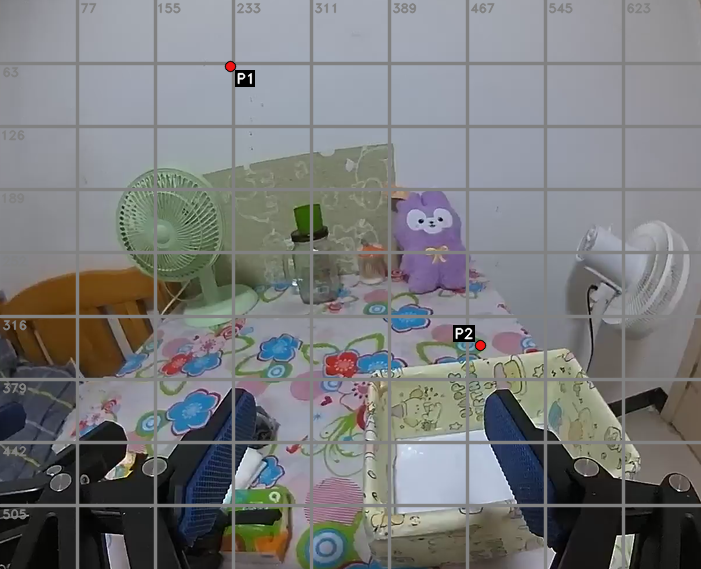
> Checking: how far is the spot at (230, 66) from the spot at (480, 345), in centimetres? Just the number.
73.8
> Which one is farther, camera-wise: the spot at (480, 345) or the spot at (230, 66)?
spot at (230, 66)
